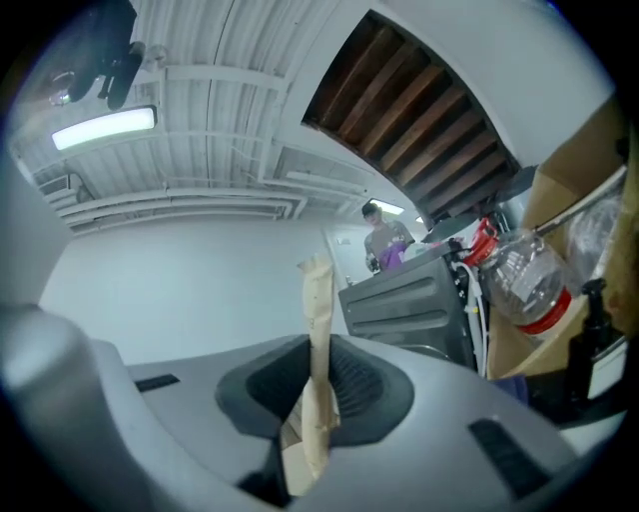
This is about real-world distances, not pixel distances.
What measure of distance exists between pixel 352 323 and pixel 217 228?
1.920 metres

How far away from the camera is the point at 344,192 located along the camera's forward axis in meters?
2.190

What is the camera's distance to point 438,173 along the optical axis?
4.333ft

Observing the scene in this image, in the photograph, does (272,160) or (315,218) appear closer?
(272,160)

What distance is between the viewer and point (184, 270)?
4.323ft

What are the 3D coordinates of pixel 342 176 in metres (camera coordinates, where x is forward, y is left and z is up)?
(2.172, -0.349, 1.280)

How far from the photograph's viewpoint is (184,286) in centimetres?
126.2

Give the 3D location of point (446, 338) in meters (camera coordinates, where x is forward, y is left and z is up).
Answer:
(0.306, -0.340, -0.216)

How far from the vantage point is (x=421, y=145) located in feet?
3.833

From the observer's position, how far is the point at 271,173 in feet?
5.197

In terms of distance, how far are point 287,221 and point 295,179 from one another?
665 mm

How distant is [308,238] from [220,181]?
1.469m

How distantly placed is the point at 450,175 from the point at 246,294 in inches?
104.84

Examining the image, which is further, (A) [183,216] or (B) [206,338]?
(A) [183,216]

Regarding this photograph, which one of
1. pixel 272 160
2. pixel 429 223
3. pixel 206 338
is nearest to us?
pixel 206 338

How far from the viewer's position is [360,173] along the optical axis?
217.2cm

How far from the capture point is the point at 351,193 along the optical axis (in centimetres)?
227.7

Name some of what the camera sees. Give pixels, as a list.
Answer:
- toothbrush (317, 300)
